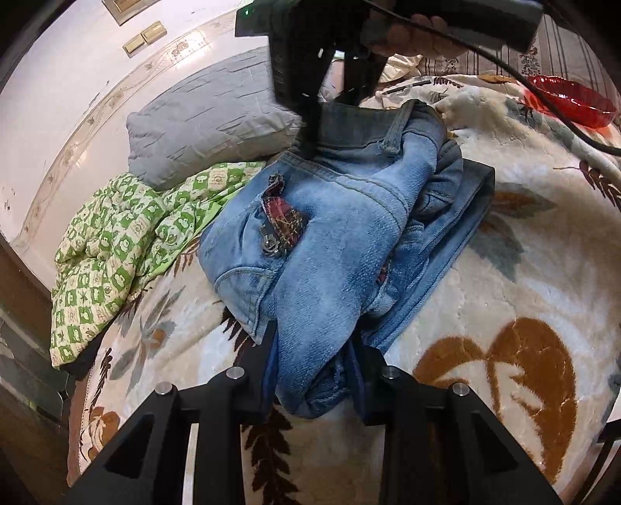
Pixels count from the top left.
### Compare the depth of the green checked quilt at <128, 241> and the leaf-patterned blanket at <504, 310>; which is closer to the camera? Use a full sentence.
Between the green checked quilt at <128, 241> and the leaf-patterned blanket at <504, 310>, the one that comes first in depth is the leaf-patterned blanket.

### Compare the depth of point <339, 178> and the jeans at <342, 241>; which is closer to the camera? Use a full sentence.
Between point <339, 178> and the jeans at <342, 241>, the one that comes first in depth is the jeans at <342, 241>.

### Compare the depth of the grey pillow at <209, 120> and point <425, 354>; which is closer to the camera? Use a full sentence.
Between the grey pillow at <209, 120> and point <425, 354>, the one that comes first in depth is point <425, 354>.

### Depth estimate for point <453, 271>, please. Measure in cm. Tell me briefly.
Measured from the camera, point <453, 271> is 13.2 centimetres away.

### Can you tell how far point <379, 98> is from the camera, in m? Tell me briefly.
In camera coordinates, point <379, 98> has a depth of 0.510 metres.

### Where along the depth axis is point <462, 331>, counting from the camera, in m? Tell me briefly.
The z-distance from the camera to point <462, 331> is 0.106 metres.

